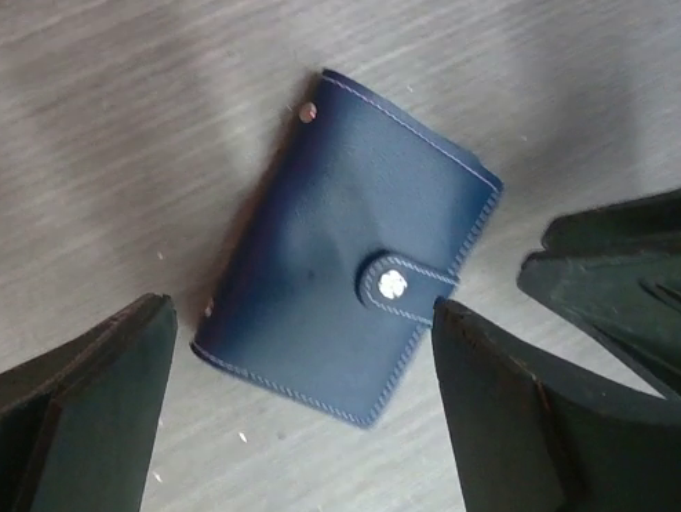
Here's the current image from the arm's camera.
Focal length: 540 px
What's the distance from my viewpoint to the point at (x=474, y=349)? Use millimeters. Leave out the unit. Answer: 112
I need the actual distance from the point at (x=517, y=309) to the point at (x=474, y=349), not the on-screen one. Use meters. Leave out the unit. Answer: 0.132
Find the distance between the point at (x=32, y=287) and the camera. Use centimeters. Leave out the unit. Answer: 17.2
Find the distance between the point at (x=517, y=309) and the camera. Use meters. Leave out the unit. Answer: 0.235
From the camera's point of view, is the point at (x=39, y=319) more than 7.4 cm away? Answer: Yes
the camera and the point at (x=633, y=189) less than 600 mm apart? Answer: Yes
